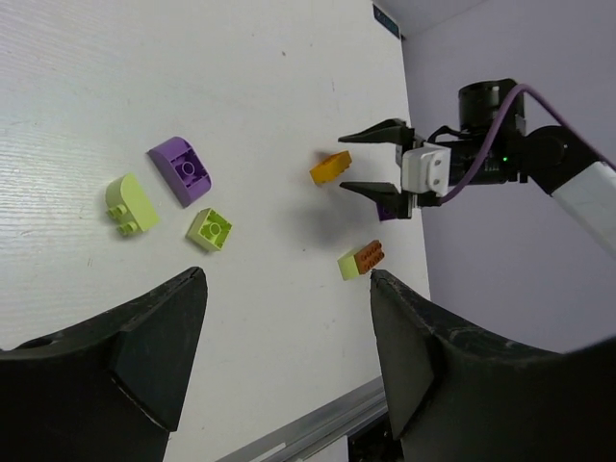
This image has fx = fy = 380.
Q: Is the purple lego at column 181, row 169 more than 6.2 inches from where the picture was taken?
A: yes
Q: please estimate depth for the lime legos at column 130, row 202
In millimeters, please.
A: 307 millimeters
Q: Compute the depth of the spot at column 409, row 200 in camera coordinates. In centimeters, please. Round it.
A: 45 centimeters
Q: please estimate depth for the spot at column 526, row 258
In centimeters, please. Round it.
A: 72 centimeters
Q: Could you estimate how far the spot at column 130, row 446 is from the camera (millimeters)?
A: 86 millimeters
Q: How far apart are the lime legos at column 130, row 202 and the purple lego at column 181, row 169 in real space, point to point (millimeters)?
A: 67 millimeters
